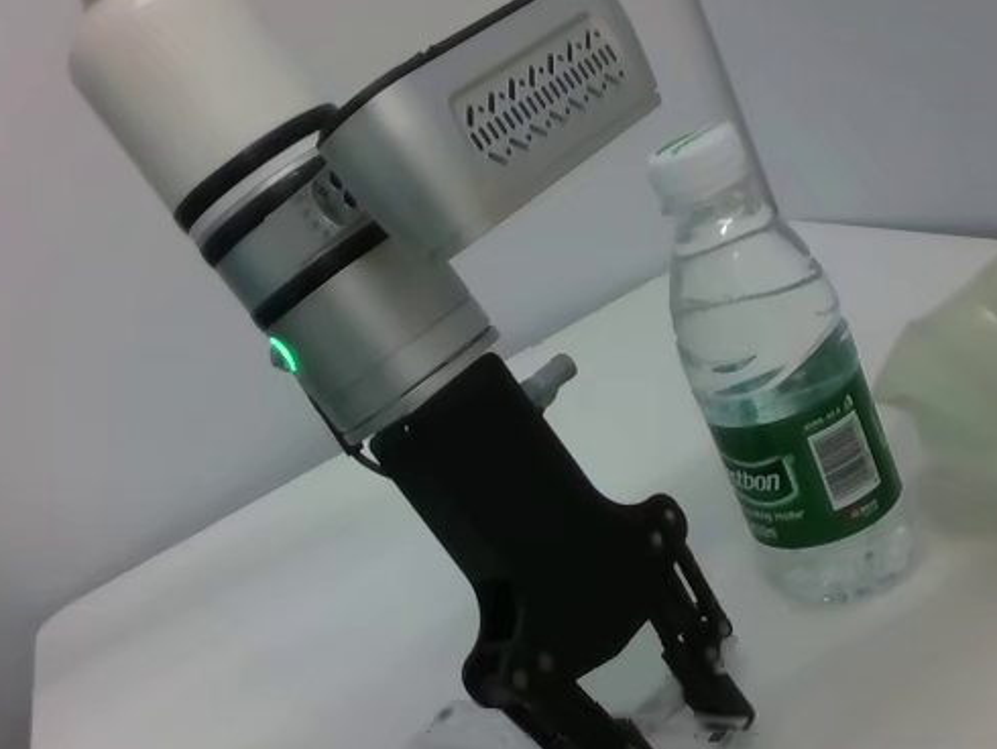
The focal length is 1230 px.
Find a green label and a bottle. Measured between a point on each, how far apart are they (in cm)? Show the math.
Green label: at (812, 475), depth ~ 43.3 cm
Bottle: at (764, 338), depth ~ 42.0 cm
Offset across the image ~ 5.1 cm
Depth offset = 43.3 - 42.0 = 1.3 cm
Distance = sqrt(offset across the image**2 + depth offset**2) = sqrt(5.1**2 + 1.3**2) = 5.3 cm
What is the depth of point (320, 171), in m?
0.328
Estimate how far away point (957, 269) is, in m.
0.693
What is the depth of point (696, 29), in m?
0.869
